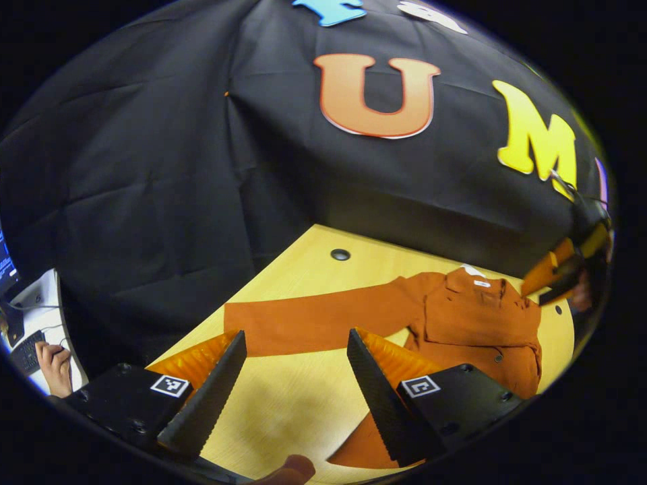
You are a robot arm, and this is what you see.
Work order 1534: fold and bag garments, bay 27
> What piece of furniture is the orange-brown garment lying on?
Table
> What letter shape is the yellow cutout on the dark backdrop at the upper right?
A letter M
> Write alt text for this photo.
A fisheye view past gripper fingers of an orange-brown garment spread on a light wood table, with colorful letters on a black backdrop behind it.
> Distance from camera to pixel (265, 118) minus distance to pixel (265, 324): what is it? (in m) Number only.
0.161
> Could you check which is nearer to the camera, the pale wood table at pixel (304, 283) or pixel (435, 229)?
pale wood table at pixel (304, 283)
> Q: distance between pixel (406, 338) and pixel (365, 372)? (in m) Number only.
0.270
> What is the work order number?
1534
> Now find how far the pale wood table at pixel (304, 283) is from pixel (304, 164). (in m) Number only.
0.353
